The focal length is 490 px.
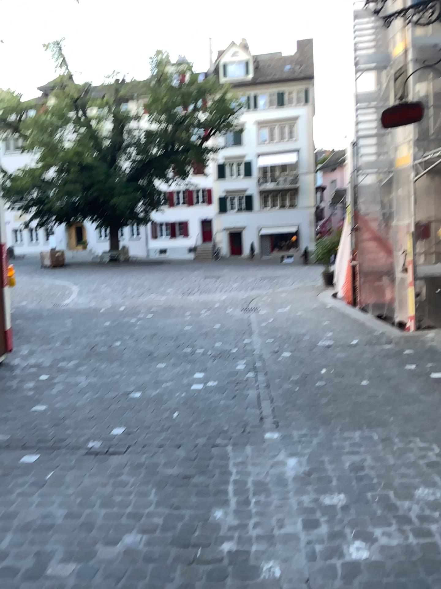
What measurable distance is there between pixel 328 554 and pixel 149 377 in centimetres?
275

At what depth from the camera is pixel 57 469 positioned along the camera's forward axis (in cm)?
289

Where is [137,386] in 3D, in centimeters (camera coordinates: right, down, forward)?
(-72, 87, 429)

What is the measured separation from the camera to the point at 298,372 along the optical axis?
4.73 meters

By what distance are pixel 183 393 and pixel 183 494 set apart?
5.26 feet

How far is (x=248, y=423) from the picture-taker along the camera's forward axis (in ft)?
11.5

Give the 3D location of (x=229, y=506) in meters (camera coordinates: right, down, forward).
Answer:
(0.05, 1.07, 2.40)

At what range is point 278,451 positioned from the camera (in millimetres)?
3025

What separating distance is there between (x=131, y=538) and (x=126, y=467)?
2.40 feet

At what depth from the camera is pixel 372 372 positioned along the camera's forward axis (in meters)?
4.70

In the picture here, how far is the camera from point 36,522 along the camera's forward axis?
2.33 metres

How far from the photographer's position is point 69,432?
3445 mm

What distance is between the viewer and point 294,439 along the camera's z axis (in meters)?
3.19

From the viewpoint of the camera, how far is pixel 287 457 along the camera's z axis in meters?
2.92

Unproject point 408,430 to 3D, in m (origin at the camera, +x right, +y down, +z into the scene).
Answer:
(1.27, 0.95, 3.26)

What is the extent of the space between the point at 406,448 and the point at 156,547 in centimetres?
165
